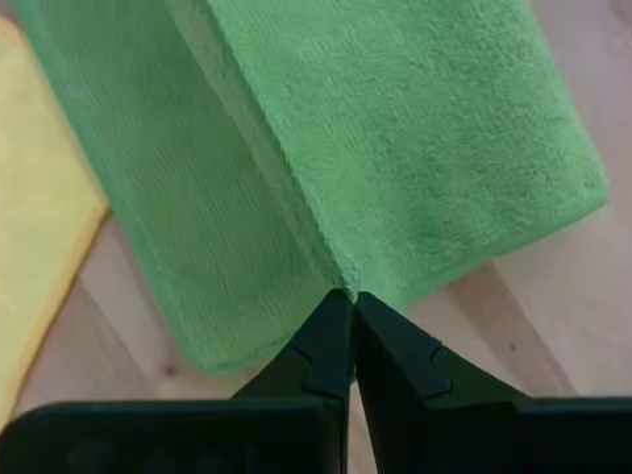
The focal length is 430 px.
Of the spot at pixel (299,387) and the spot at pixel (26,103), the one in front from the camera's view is the spot at pixel (299,387).
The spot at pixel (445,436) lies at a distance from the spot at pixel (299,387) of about 20 millimeters.
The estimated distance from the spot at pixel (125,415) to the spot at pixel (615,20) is 181 millimeters.
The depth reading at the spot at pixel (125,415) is 35 millimeters.
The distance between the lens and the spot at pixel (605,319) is 149 millimeters.
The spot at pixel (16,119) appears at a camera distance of 159 millimeters.
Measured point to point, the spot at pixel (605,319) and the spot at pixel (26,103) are 224 millimeters apart.
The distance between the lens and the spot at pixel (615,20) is 141 millimeters.
